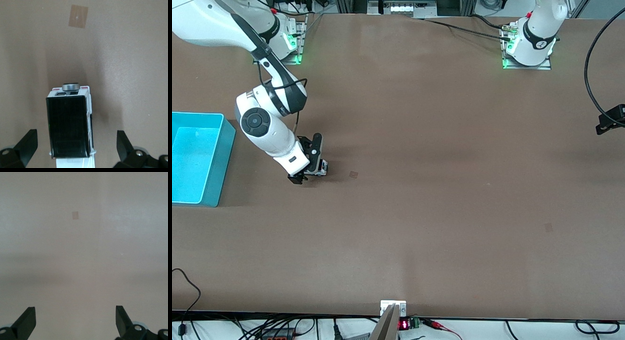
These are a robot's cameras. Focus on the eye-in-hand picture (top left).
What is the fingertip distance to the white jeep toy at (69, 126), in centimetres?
3.0 cm.

